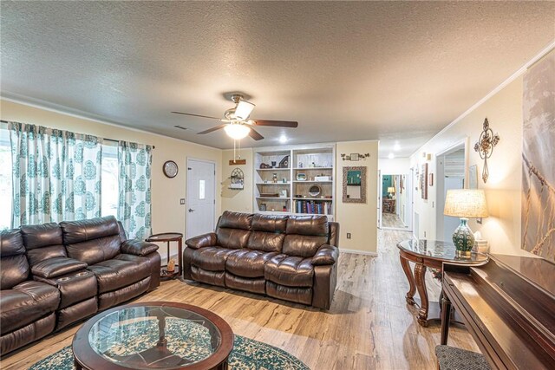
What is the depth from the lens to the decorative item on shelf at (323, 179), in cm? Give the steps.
Edges: (314, 179), (330, 178)
True size across the view: about 38.4 cm
Size in the image = sqrt((330 - 314)^2 + (179 - 178)^2) = 16 px
Focal length: about 240 px
Depth = focal length * true size / size in the image = 240 * 38.4 / 16 = 576.0 cm
